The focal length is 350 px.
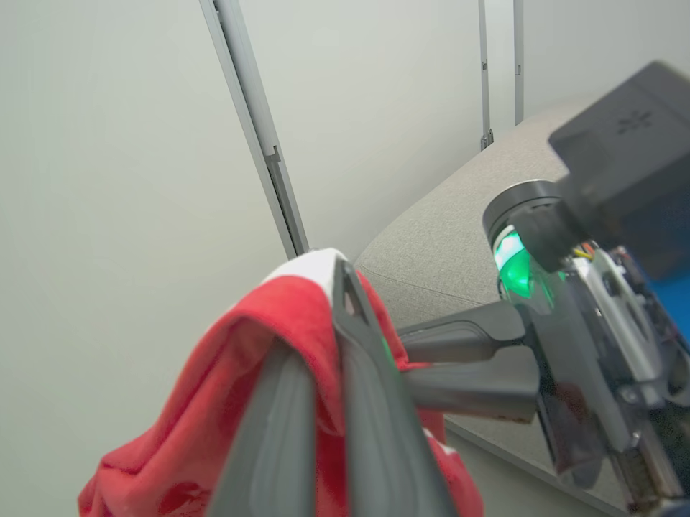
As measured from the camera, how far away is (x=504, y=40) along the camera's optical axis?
131.5 cm

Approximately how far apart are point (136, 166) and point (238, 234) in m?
0.221

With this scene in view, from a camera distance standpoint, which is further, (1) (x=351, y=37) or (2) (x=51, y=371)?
(1) (x=351, y=37)

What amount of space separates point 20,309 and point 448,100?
50.66 inches

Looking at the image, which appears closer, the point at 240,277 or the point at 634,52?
the point at 240,277

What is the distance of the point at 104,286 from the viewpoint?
20.85 inches

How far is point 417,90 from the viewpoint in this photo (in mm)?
1078

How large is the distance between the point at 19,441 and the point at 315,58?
33.55 inches

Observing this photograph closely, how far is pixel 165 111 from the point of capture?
0.549 m

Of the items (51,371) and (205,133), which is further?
(205,133)

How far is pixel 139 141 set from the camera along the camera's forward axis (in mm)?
529

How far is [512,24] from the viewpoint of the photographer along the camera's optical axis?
126.1cm

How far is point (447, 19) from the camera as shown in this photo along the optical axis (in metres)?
1.122

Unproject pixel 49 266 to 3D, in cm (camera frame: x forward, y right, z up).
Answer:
(47.0, -40.8, -1.2)

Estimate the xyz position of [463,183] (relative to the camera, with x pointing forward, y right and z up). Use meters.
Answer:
(0.704, 0.240, 0.151)

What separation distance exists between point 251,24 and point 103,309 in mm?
560

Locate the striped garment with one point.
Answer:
(195, 445)

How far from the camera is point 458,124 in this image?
1327 mm
